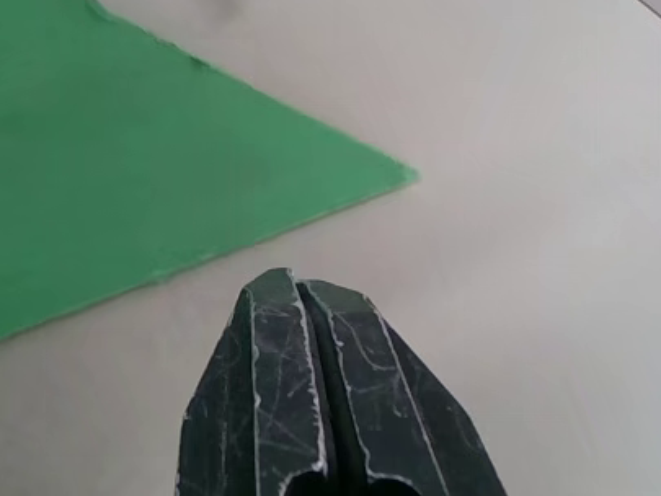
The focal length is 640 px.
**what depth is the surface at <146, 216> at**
0.125 meters

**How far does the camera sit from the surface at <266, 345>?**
0.070 meters

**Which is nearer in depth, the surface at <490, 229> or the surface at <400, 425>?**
the surface at <400, 425>

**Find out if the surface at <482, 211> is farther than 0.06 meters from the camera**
yep

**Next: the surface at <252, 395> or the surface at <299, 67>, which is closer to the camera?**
the surface at <252, 395>

